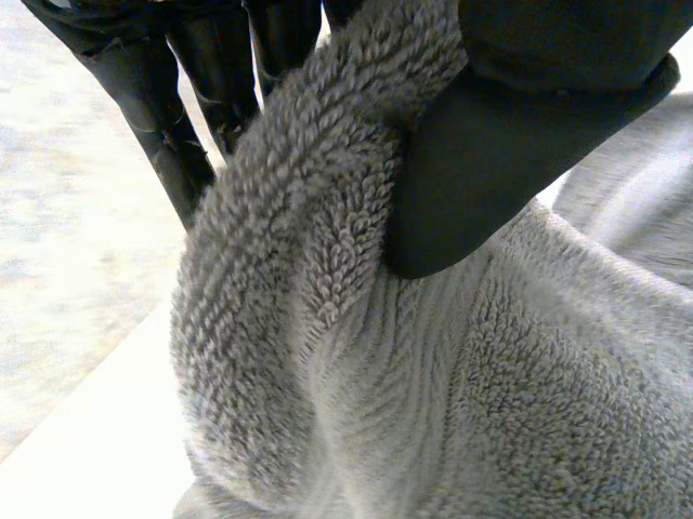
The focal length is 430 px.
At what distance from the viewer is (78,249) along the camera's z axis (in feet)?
1.839

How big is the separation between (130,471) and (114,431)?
0.076 meters

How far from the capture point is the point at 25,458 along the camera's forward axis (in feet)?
1.737

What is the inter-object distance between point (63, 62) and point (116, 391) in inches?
16.25

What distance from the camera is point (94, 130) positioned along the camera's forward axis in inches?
21.50

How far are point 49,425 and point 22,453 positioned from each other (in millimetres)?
43

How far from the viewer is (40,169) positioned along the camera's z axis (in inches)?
20.59

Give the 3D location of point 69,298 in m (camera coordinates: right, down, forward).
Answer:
(-0.372, 0.048, 0.565)

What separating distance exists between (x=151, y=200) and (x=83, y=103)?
0.469 feet

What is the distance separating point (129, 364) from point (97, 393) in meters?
0.051

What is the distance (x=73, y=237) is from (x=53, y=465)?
0.278 metres

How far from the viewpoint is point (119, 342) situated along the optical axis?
23.93 inches

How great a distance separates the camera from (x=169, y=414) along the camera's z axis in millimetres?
451

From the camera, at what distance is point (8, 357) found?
0.540 meters

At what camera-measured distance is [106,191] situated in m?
0.566

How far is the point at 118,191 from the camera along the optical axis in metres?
0.573

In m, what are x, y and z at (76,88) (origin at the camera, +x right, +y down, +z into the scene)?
(-0.340, -0.220, 0.527)

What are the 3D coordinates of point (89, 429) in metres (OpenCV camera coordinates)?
(-0.308, 0.199, 0.502)
